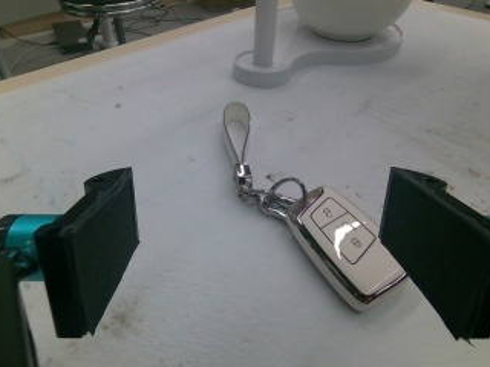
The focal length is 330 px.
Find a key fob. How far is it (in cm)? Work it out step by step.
Pixel: (336, 233)
Edges: (308, 196), (385, 296)
Size in pixels = sqrt((385 - 308)**2 + (296 - 196)**2) = 126 px
Physical size ~ 6.2 cm
Distance from the camera = focal length * physical size / size in pixels = 330 * 6.2 / 126 = 16.2 cm
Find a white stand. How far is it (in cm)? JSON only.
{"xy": [267, 64], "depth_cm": 32.3}
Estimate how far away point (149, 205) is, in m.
0.200
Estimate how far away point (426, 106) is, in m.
0.300
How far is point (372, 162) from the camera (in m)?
0.237
